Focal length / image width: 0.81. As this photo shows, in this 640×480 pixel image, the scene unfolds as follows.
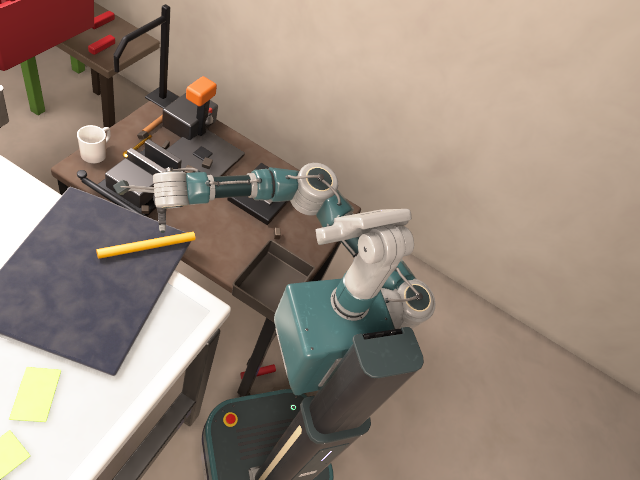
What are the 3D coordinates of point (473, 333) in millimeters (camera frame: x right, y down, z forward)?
(740, 450, 2522)

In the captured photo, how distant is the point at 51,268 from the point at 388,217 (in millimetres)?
925

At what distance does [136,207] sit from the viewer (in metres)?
1.57

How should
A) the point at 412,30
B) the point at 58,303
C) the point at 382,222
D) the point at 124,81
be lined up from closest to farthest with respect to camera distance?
the point at 382,222 < the point at 58,303 < the point at 412,30 < the point at 124,81

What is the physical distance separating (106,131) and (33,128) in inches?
42.34

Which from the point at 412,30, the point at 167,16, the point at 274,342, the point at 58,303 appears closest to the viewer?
the point at 58,303

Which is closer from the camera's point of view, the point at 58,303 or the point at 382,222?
the point at 382,222

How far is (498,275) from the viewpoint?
2.51 metres

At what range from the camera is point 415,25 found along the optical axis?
1.93m

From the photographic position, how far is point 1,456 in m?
1.08

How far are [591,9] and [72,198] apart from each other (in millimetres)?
1663

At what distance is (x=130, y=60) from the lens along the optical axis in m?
2.25

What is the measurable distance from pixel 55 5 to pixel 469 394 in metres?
2.20

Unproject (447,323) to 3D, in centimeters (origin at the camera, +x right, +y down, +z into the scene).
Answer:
(61.3, 40.1, 251.5)

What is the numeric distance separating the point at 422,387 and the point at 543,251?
798 millimetres

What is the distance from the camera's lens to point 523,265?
240.1 cm

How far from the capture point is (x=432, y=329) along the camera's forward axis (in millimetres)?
2472

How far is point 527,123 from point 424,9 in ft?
1.86

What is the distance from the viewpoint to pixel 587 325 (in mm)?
2445

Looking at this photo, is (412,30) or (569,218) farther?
(569,218)

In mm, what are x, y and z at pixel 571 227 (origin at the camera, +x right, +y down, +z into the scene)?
(1036, -51, 2156)

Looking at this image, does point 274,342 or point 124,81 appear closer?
point 274,342

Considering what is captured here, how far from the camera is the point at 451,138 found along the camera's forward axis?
2.16 meters
